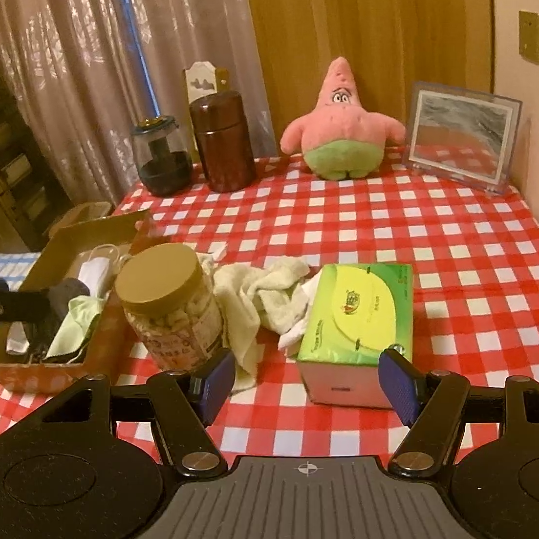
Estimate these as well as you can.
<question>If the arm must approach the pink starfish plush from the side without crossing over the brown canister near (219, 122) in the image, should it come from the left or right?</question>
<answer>Right</answer>
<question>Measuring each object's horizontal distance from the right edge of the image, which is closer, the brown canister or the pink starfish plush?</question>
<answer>The pink starfish plush</answer>
